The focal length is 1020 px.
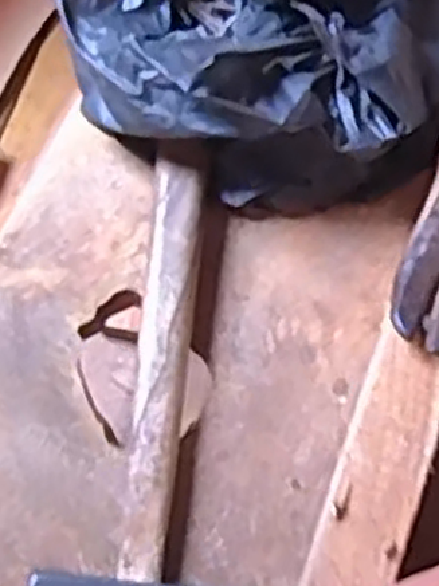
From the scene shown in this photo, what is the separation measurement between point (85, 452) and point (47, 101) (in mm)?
779

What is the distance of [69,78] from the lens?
1.23m

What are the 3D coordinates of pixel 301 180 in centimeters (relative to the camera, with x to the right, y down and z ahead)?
(4.4, -6.2, 56.1)

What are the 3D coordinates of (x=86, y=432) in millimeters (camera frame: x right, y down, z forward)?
(-69, 72, 528)

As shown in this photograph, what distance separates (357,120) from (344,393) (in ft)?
0.46

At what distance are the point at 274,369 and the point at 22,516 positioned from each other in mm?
150

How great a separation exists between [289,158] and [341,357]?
0.11m

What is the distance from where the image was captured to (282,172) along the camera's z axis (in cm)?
56.1

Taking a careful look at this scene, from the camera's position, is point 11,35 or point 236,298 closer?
point 236,298

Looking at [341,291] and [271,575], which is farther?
[341,291]

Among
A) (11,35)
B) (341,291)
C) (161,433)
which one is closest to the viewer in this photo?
(161,433)

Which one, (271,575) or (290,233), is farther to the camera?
(290,233)

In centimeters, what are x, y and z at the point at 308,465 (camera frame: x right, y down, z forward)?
(4.4, 8.7, 52.4)

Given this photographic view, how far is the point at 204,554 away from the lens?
50.5 cm

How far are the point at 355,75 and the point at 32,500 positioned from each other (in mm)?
268

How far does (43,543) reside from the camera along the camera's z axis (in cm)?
50.6

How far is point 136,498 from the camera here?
0.50 m

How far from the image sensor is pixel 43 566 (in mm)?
502

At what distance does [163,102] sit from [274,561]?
23.4 cm

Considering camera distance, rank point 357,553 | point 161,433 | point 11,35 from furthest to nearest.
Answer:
point 11,35
point 161,433
point 357,553

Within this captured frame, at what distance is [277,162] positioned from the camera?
1.838 feet

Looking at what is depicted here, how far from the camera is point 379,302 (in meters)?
0.55

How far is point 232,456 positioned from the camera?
52.6 centimetres
